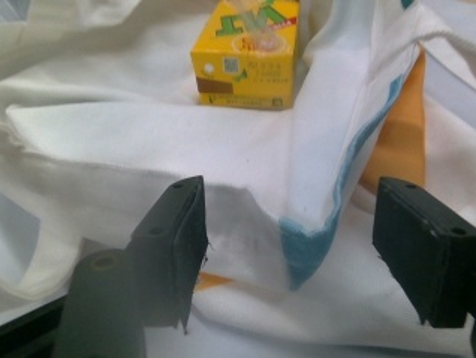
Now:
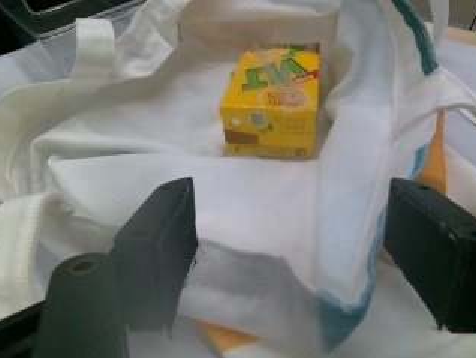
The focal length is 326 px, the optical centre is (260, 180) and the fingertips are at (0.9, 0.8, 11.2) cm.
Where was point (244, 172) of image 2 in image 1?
[217, 120]
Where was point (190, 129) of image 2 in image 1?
[162, 80]
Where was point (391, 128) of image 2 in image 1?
[368, 68]
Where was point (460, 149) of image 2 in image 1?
[440, 98]
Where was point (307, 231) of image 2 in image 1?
[279, 175]
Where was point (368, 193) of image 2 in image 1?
[342, 135]
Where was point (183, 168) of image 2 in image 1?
[153, 116]
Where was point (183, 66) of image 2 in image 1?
[155, 17]
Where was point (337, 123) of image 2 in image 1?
[314, 70]
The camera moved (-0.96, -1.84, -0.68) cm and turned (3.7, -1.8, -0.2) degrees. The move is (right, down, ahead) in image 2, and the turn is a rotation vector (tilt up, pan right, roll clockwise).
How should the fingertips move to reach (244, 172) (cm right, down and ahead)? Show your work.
Same point in image 1: (217, 120)
Lens distortion: small
Without the rotation = (217, 120) rotated by (-3.7, 1.8, 0.2) degrees = (228, 142)
Shift in y = 142 - 172 = -30 px
Pixels from centre = 142 - 180 = -38 px
Depth = (focal length × move down - pixels from centre × move ahead) / shift = (326 × (-1.84) - (-38) × (-0.68)) / (-30) = (-599.84 - 25.84) / (-30) = -625.68 / (-30) = 20.9 cm
Right of the camera = (x - centre x) × depth / focal length = (244 - 260) × 20.9 / 326 = -1.0 cm
Down from the camera = (y - centre y) × depth / focal length = (172 - 180) × 20.9 / 326 = -0.5 cm
Offset = (right, down, depth) - fingertips = (-1.0, -0.5, 20.9) - (0.9, 0.8, 11.2) = (-1.9, -1.3, 9.7) cm
Between the fingers? no
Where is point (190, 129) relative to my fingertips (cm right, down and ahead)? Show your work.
Same point in image 1: (162, 80)
Lens distortion: small
Without the rotation = (162, 80) rotated by (-3.7, 1.8, 0.2) degrees = (175, 103)
Shift in y = 103 - 129 = -26 px
Pixels from centre = 103 - 180 = -77 px
Depth = (focal length × move down - pixels from centre × move ahead) / shift = (326 × (-1.84) - (-77) × (-0.68)) / (-26) = (-599.84 - 52.36) / (-26) = -652.2 / (-26) = 25.1 cm
Right of the camera = (x - centre x) × depth / focal length = (190 - 260) × 25.1 / 326 = -5.4 cm
Down from the camera = (y - centre y) × depth / focal length = (129 - 180) × 25.1 / 326 = -3.9 cm
Offset = (right, down, depth) - fingertips = (-5.4, -3.9, 25.1) - (0.9, 0.8, 11.2) = (-6.3, -4.7, 13.9) cm
Between the fingers? no
